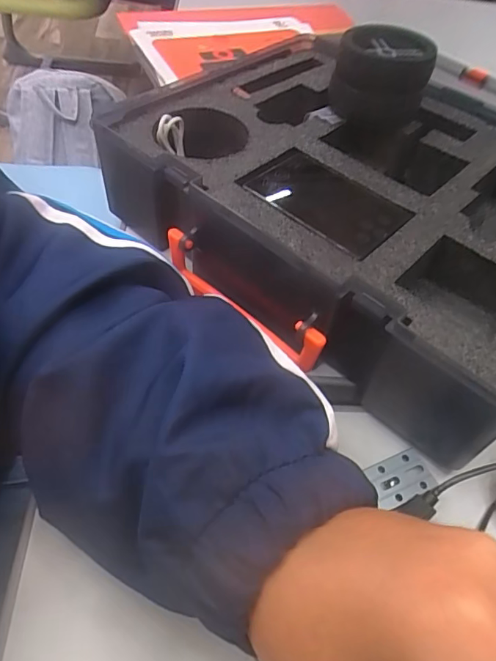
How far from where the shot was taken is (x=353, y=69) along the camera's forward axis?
1.111ft

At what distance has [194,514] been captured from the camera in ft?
0.525

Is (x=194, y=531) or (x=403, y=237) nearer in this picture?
(x=194, y=531)

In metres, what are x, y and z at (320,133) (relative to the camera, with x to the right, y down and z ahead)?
(0.050, -0.137, 0.332)

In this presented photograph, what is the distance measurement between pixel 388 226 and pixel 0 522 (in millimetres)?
343

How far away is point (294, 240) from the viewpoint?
25.6cm

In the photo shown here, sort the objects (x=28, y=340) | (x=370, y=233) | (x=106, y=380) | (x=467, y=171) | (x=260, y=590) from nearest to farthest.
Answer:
(x=260, y=590), (x=106, y=380), (x=28, y=340), (x=370, y=233), (x=467, y=171)

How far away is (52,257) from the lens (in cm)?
23.9

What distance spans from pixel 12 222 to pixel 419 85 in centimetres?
27.4

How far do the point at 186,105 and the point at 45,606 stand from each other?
0.317 metres

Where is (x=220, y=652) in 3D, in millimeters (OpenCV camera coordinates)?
(-12, 137, 204)

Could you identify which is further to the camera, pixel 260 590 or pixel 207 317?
pixel 207 317

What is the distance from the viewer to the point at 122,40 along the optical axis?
162.7cm

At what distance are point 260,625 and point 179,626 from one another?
3.19 inches

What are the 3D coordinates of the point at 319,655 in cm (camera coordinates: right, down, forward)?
(1.9, 8.7, 12.8)

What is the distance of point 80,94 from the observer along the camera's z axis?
38.24 inches

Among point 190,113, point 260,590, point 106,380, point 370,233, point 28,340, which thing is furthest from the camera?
point 190,113

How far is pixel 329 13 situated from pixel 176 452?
66.9 centimetres

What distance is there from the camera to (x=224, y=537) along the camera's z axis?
0.503 ft

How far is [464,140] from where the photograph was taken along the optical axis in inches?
13.40

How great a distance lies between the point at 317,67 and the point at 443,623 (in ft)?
1.314

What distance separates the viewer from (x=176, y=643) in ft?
0.667

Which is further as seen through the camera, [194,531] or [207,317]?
[207,317]
